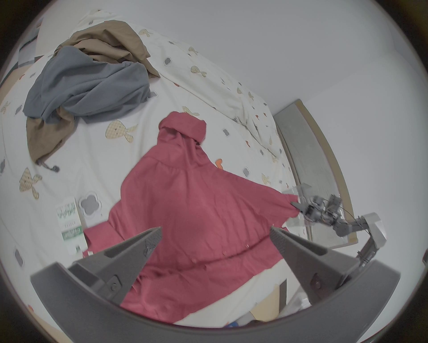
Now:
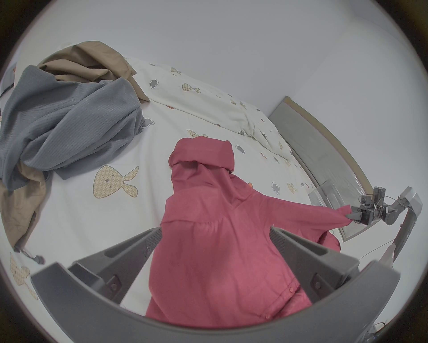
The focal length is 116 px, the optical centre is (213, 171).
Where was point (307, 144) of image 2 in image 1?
[303, 150]
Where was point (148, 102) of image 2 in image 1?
[158, 77]
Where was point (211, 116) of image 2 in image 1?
[210, 99]
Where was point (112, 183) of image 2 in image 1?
[118, 131]
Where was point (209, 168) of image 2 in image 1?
[184, 136]
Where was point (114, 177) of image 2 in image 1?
[120, 128]
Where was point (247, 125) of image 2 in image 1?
[241, 114]
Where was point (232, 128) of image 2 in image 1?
[227, 113]
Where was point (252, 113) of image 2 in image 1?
[257, 106]
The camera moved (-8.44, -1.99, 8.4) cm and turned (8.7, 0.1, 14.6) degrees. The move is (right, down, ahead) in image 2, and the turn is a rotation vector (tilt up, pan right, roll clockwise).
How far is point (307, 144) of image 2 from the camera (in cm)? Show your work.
In image 1: (303, 150)
Lens distortion: too large to triangulate
Depth by eye ≈ 88.6 cm
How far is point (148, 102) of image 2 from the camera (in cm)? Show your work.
In image 1: (158, 77)
Lens distortion: too large to triangulate
Depth by eye ≈ 32.7 cm
